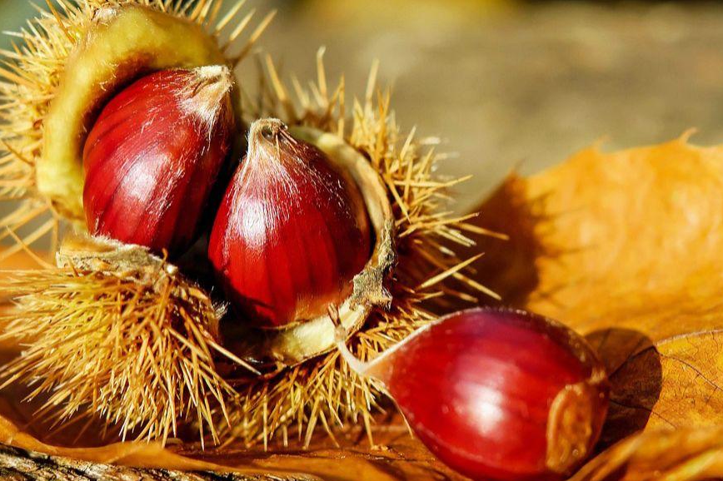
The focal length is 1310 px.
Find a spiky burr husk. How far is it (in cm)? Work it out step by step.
Location: (407, 284)
Edge pixels: (308, 443), (375, 65)
Size in pixels = √((375 - 308)² + (443 - 65)²) = 384 px
Real size ≈ 5.2 cm
Distance = focal length × real size / size in pixels = 1310 × 5.2 / 384 = 17.7 cm
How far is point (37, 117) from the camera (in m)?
0.17
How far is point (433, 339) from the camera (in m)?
0.15
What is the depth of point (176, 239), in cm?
16.5
